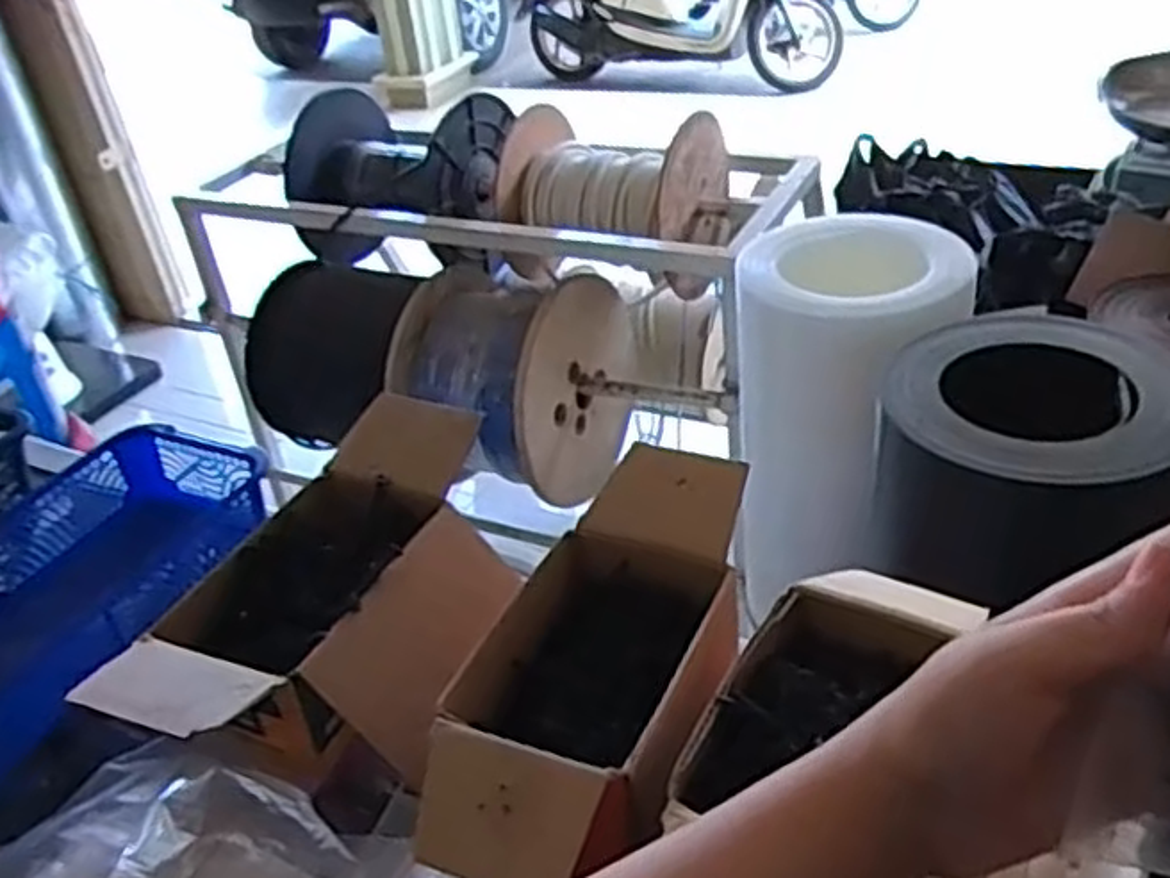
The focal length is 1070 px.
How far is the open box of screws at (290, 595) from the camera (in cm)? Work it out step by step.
Edge pixels: (149, 728), (475, 413)
Physical span: about 22.5 cm
Apparent span = sqrt((475 - 149)^2 + (728 - 413)^2) = 453 px
Depth = focal length * physical span / apparent span = 1070 * 22.5 / 453 = 53.1 cm
